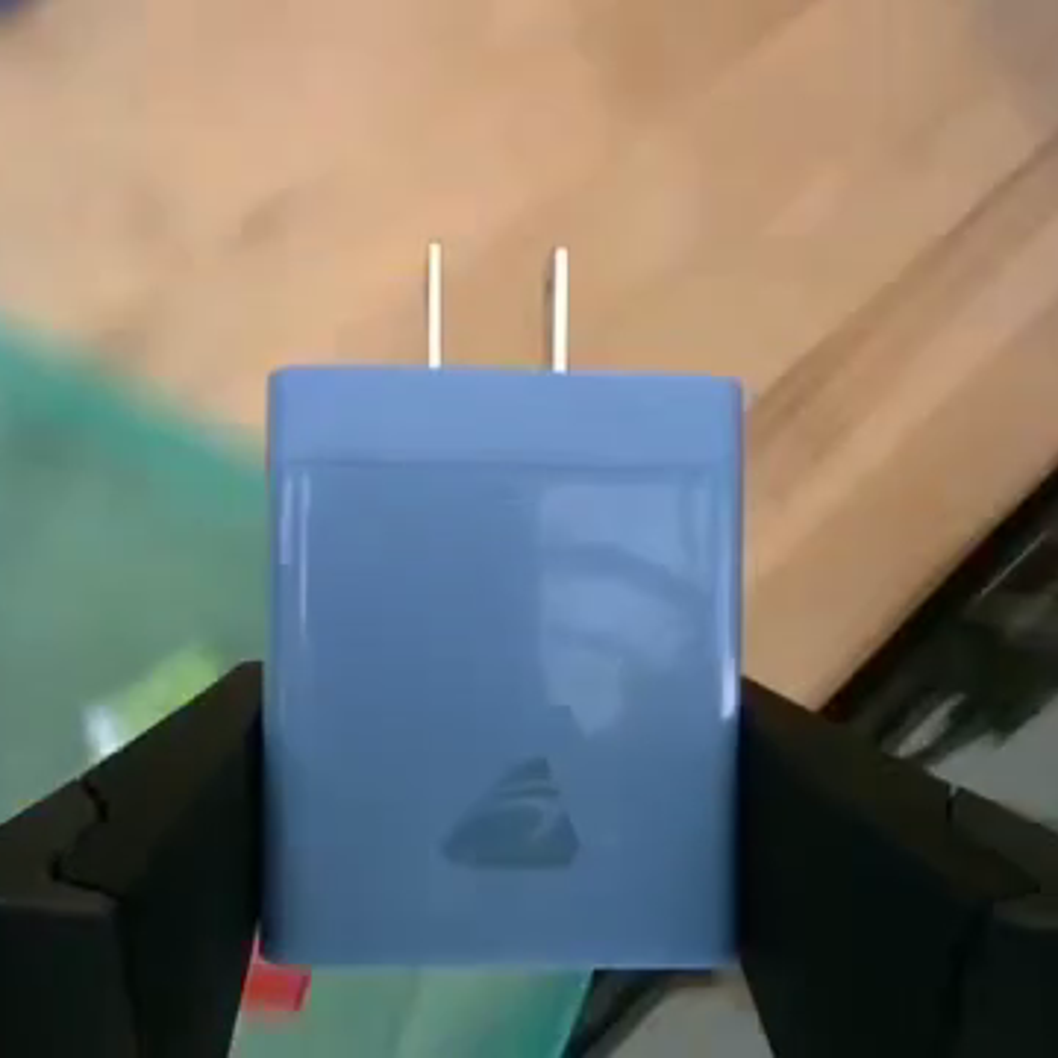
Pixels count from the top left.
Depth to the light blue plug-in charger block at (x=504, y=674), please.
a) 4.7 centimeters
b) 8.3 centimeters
b) 8.3 centimeters
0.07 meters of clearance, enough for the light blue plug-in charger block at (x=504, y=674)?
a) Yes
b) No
a) Yes
